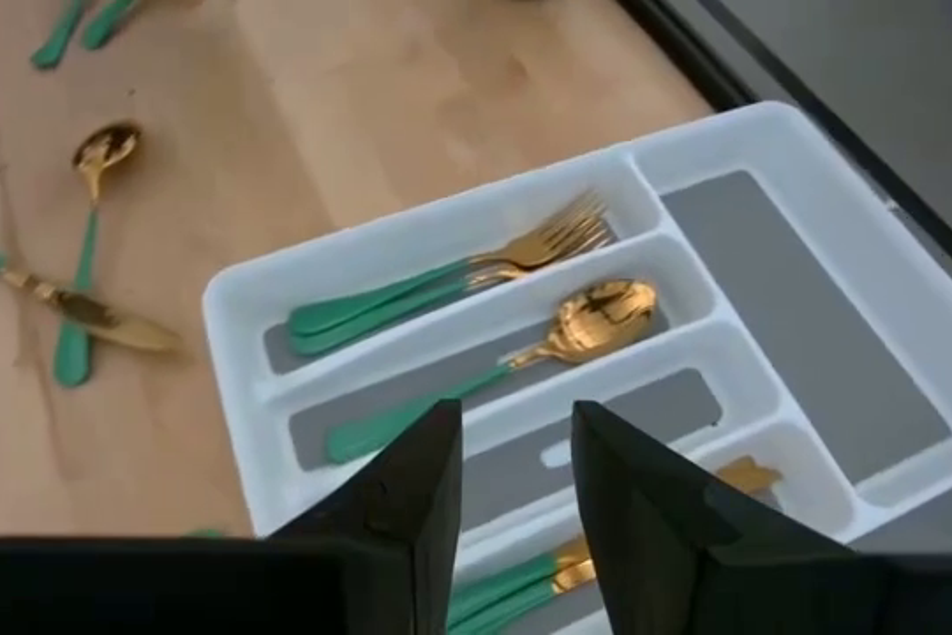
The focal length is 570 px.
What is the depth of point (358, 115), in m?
0.423
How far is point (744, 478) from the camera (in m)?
0.299
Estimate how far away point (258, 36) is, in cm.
45.8
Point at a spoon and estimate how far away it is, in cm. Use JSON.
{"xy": [586, 318], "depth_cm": 32.6}
